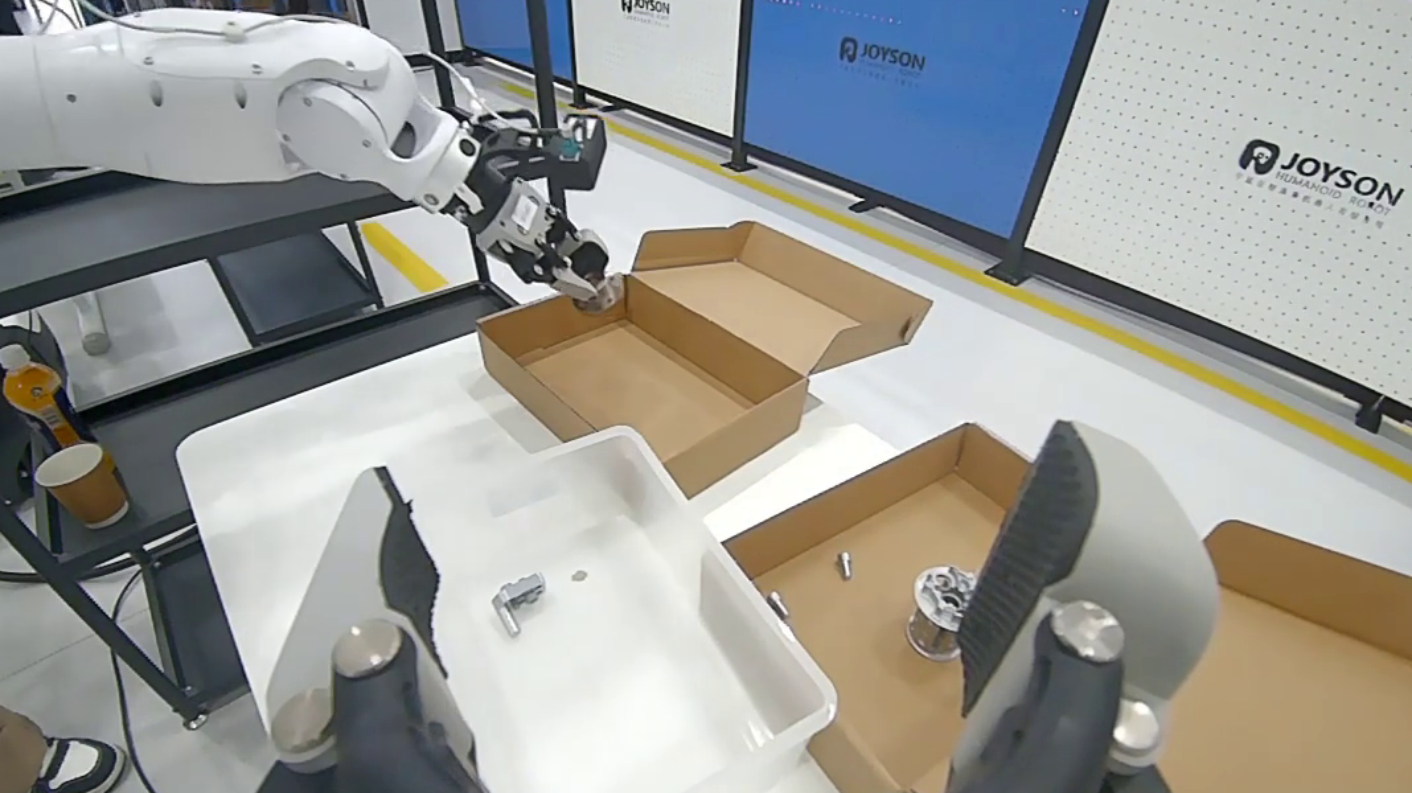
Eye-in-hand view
Compute the depth of the small metal bracket near [521, 602] in camera coordinates. A rough figure will do. Answer: 50 centimeters or so.
Compute the depth of the paper cup near [87, 483] in camera coordinates. A rough figure will do. Answer: 72 centimeters or so.
Compute the depth of the bottle near [31, 393] in camera coordinates. A rough figure will do. Answer: 72 centimeters or so.
